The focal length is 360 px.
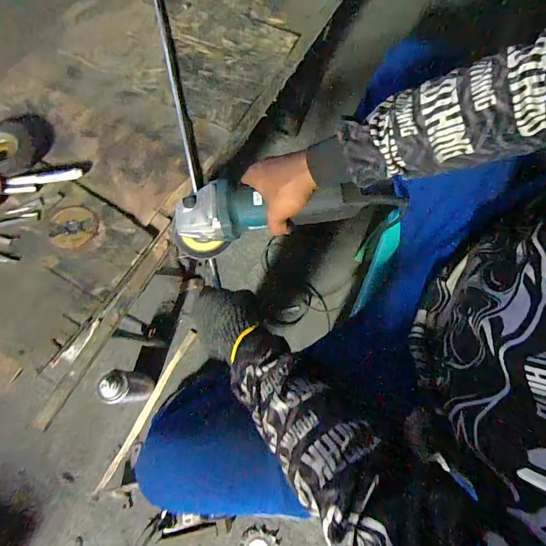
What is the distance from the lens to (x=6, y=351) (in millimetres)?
449

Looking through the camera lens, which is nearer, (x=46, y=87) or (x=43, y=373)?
(x=43, y=373)

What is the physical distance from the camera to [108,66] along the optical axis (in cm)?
64.5

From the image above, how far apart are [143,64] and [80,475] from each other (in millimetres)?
839

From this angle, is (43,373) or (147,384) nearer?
(43,373)

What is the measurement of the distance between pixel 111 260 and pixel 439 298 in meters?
0.43

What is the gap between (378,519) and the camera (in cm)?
24.3

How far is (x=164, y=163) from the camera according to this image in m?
0.58

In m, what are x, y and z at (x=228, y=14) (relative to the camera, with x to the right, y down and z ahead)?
(-0.082, -0.480, 0.672)

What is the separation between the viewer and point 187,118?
0.61 m

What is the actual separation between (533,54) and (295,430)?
36.4 centimetres

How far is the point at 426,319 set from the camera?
15.22 inches

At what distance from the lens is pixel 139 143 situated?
59.2 centimetres

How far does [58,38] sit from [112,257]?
0.45m

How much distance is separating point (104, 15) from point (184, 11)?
0.15 meters

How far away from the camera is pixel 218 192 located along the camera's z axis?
450mm

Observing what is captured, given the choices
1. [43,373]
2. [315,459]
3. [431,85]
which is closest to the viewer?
[315,459]

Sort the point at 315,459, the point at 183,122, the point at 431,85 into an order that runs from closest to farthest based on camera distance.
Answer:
1. the point at 315,459
2. the point at 431,85
3. the point at 183,122

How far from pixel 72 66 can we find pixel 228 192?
43.9 centimetres

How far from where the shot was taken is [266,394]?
366 mm

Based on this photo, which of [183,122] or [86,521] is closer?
[183,122]

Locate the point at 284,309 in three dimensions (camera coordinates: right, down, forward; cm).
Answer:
(2.9, 9.0, 89.0)

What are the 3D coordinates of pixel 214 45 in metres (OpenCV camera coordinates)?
(-0.106, -0.411, 0.655)
